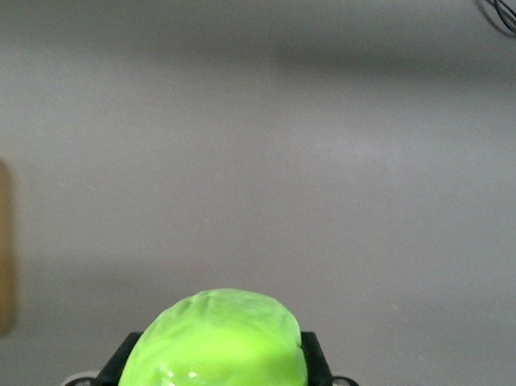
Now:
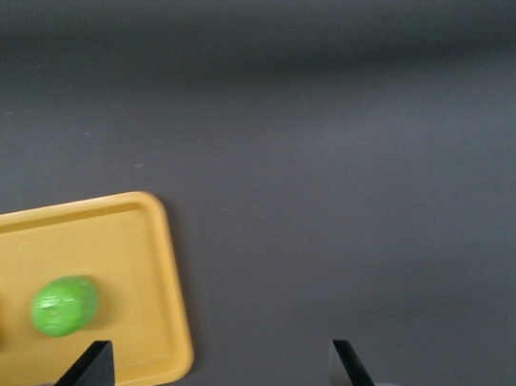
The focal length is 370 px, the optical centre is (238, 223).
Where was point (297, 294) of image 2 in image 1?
[114, 290]
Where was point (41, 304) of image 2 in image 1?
out of view
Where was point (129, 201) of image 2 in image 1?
out of view
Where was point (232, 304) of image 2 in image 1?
[48, 283]
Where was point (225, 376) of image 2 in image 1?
[28, 349]
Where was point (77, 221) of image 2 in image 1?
out of view
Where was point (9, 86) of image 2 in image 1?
out of view
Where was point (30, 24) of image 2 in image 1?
out of view
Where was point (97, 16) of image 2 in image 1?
out of view
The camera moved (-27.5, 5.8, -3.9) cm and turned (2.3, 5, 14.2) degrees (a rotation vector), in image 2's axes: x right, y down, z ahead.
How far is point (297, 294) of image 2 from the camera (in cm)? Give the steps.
Same point in image 1: (114, 290)
Lens distortion: small
Without the rotation = (114, 290) rotated by (-2.3, -5, -14.2) degrees = (99, 341)
Disparity in x = 99 - 297 = -198 px
Pixels from centre = 99 - 238 = -139 px
Depth = (focal length * move right - pixels from centre * move ahead) / disparity = (370 * (-27.5) - (-139) * (-3.9)) / (-198) = (-10175 - 542.1) / (-198) = -10717.1 / (-198) = 54.1 cm
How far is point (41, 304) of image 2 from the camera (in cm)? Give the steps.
Same point in image 1: out of view, so can't triangulate
Depth ≈ 44.1 cm
